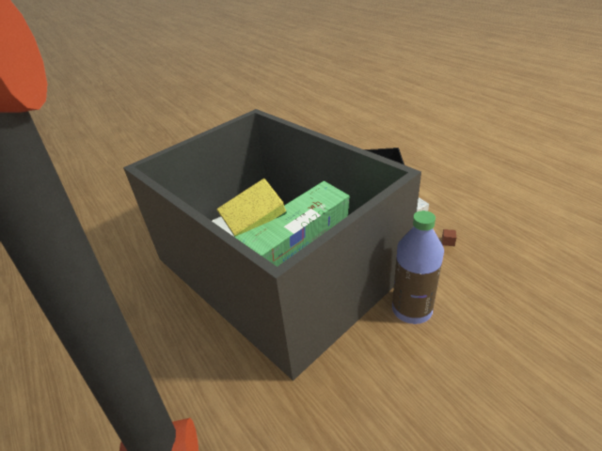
Compare the depth of the cube @ x=449, y=238 and the sponge @ x=252, y=209; which is closer to the camera? Format: JSON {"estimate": "sponge"}
What's the depth of the spot at pixel x=198, y=285 in this frame in centimeters? Format: JSON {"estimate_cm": 74.1}
When you look at this photo, can you tell me which of the two, the spot at pixel x=29, y=243 or the bottle @ x=418, y=271, is positioned farther away from the camera that took it? Format: JSON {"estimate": "bottle @ x=418, y=271"}
